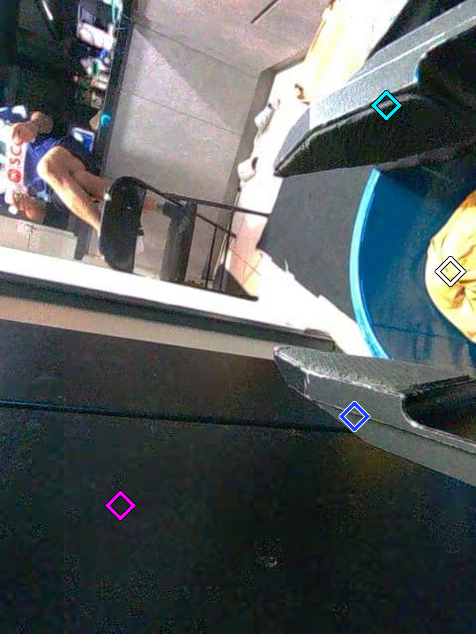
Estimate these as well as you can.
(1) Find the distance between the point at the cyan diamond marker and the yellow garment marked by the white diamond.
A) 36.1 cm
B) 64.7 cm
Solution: A) 36.1 cm
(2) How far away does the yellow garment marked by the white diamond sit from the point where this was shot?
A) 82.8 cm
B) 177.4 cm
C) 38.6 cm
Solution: C) 38.6 cm
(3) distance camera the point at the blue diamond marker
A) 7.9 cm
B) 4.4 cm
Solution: A) 7.9 cm
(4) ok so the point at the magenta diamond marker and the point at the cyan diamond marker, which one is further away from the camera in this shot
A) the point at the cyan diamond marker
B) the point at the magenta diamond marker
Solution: B) the point at the magenta diamond marker
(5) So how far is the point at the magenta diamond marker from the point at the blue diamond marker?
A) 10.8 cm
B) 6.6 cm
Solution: A) 10.8 cm
